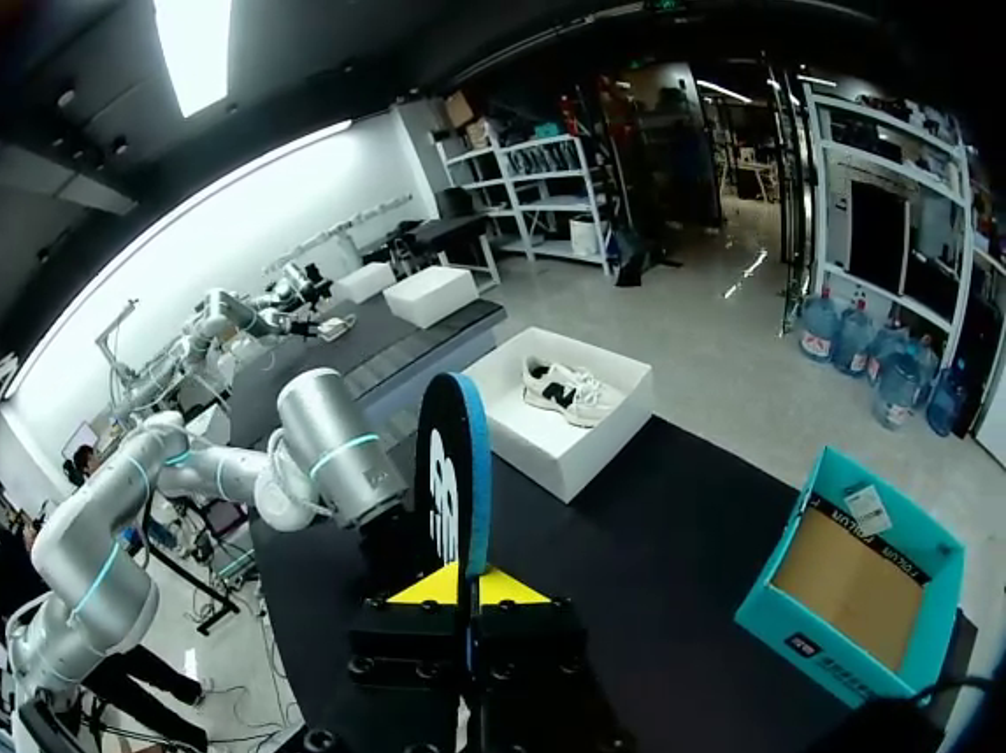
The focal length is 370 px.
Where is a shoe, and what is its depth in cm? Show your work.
Location: (555, 387)
Edges: (558, 410), (577, 368)
Apparent size = √((577 - 558)² + (410 - 368)²) = 46 px
Actual size ≈ 10.8 cm
Depth = focal length × actual size / apparent size = 370 × 10.8 / 46 = 86.9 cm
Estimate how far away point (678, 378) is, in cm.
194.5
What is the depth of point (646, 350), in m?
2.221
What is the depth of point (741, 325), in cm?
208.4
